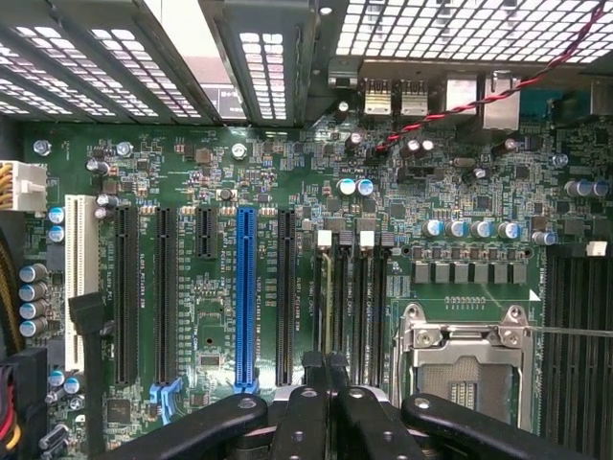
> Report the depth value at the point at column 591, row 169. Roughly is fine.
~8 inches
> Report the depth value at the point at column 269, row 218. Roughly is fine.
~8 inches
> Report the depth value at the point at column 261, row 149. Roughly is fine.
~8 inches
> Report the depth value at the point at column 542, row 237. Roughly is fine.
~8 inches
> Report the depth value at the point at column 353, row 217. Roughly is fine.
~8 inches
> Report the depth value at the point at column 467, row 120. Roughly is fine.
~7 inches
